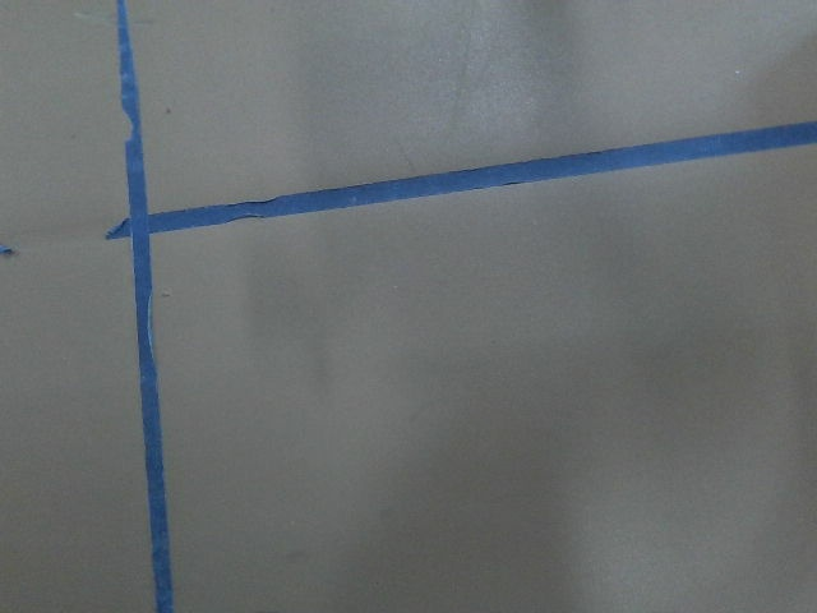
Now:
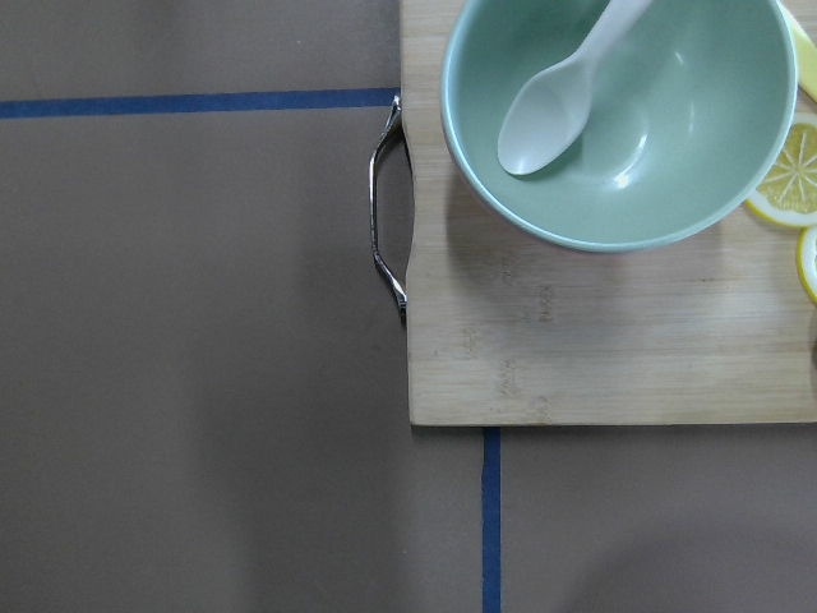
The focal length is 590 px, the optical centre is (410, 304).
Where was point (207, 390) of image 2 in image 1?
[665, 511]
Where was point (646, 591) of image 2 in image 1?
out of view
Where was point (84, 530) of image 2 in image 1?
out of view
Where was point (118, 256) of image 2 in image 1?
[528, 353]
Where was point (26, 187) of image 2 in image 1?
[402, 281]
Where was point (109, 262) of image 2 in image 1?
[517, 362]
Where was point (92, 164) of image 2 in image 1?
[483, 245]
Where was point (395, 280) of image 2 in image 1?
out of view
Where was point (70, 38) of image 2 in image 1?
[439, 101]
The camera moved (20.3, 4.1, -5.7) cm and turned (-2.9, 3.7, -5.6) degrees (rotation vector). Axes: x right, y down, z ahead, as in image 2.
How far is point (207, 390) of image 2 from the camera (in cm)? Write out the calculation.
Match in image 1: (665, 511)
Lens distortion: small
Without the rotation = (665, 511) rotated by (2.9, -3.7, 5.6) degrees = (598, 495)
Disparity in x = 598 - 207 = 391 px
Pixels from centre = 598 - 410 = 188 px
Depth = (focal length * move right - pixels from centre * move ahead) / disparity = (590 * 20.3 - 188 * (-5.7)) / 391 = (11977 - (-1071.6)) / 391 = 13048.6 / 391 = 33.4 cm
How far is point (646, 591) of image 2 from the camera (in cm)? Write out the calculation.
Match in image 1: out of view, so can't triangulate
Depth by eye ~ 31.4 cm
